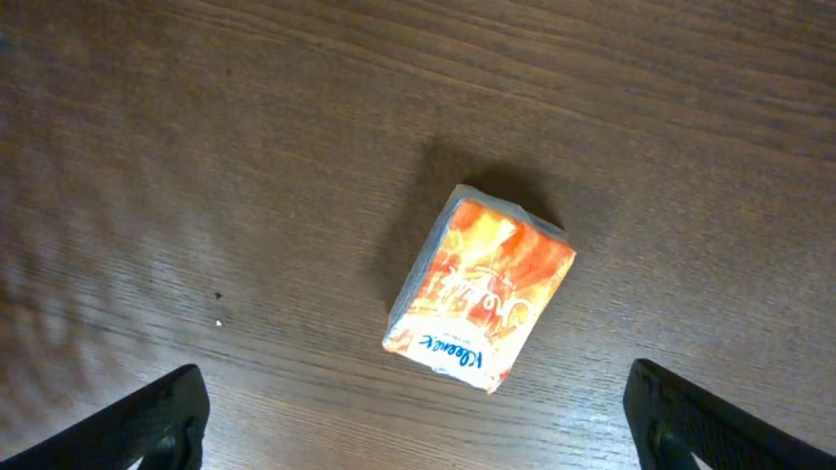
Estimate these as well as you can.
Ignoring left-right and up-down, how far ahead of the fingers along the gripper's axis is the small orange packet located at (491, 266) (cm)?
Around 7.3 cm to go.
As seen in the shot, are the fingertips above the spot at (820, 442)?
Yes.
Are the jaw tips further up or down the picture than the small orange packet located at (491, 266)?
The jaw tips are further down in the picture.
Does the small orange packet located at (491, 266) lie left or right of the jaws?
The answer is right.
